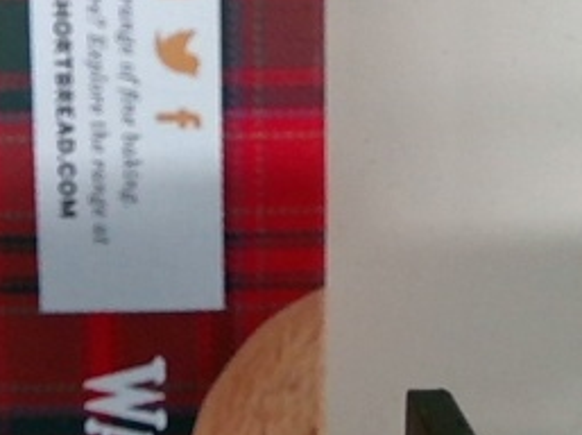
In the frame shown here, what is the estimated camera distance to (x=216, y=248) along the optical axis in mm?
116

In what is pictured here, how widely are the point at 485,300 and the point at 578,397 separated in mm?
29

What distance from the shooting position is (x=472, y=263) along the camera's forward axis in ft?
0.617

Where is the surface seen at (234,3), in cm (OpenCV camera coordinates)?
(-0.7, -2.7, 11.0)

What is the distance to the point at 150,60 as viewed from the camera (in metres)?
0.110

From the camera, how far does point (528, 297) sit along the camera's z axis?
0.191 m

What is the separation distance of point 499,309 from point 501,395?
1.8cm

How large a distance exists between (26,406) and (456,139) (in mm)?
104

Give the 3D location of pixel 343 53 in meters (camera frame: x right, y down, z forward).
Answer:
(0.010, -0.034, 0.178)

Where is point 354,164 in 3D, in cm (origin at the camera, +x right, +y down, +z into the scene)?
(1.3, -1.1, 18.2)

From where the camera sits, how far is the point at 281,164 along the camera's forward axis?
11.4 cm

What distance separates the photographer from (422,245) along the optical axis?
186 mm

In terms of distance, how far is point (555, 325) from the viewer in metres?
0.192

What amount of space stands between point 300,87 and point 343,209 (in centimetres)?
7.3

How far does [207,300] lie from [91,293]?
0.050 ft

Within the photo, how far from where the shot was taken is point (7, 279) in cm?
11.4

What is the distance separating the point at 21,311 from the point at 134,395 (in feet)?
0.061

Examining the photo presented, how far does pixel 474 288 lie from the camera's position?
0.620 feet
